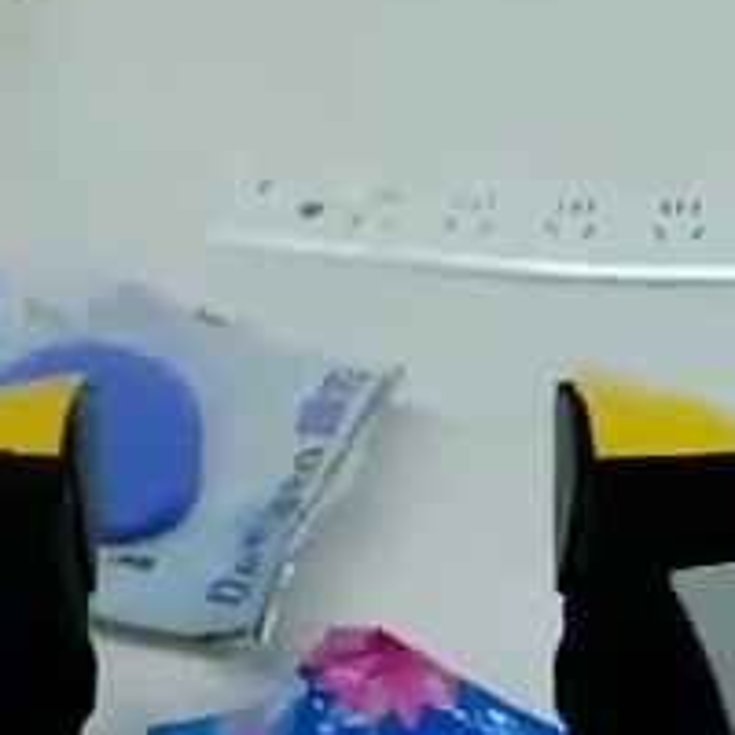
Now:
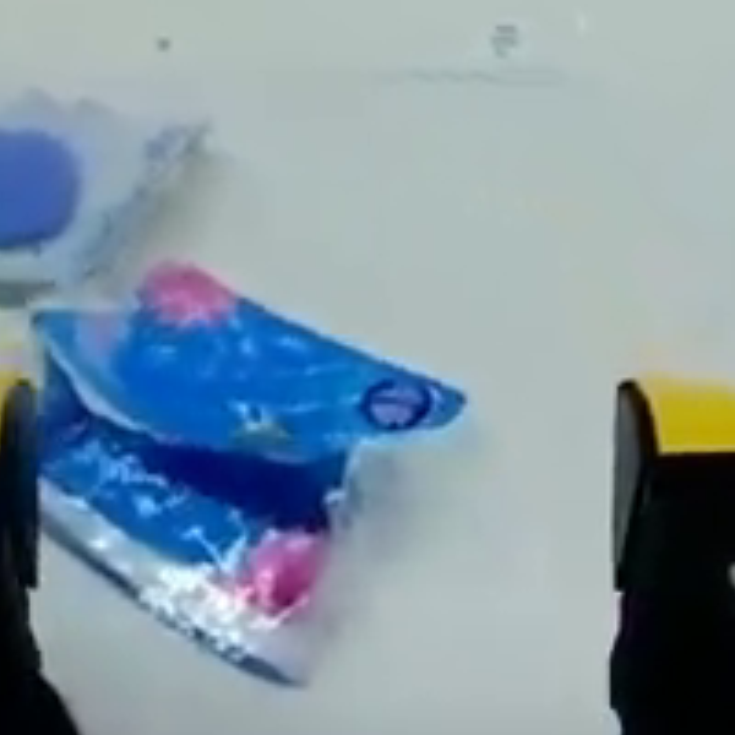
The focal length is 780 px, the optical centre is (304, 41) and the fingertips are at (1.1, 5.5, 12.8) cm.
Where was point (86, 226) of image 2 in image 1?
[222, 531]
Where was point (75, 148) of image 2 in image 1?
[194, 378]
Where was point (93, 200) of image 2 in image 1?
[227, 476]
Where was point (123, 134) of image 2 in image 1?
[259, 370]
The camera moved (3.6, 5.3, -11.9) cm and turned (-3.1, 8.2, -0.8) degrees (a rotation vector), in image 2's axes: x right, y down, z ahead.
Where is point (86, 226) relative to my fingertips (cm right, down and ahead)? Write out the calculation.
Same point in image 1: (222, 531)
Lens distortion: too large to triangulate
Depth by eye ~ 31.3 cm
Right of the camera ~ -9.2 cm
Down from the camera ~ 7.8 cm
Offset = (right, down, depth) - fingertips = (-9.2, 7.8, 31.3) - (1.1, 5.5, 12.8) = (-10.3, 2.3, 18.5) cm
Between the fingers? no
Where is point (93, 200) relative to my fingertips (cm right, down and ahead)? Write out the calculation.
Same point in image 1: (227, 476)
Lens distortion: too large to triangulate
Depth by eye ~ 33.0 cm
Right of the camera ~ -9.3 cm
Down from the camera ~ 7.0 cm
Offset = (right, down, depth) - fingertips = (-9.3, 7.0, 33.0) - (1.1, 5.5, 12.8) = (-10.4, 1.5, 20.2) cm
Between the fingers? no
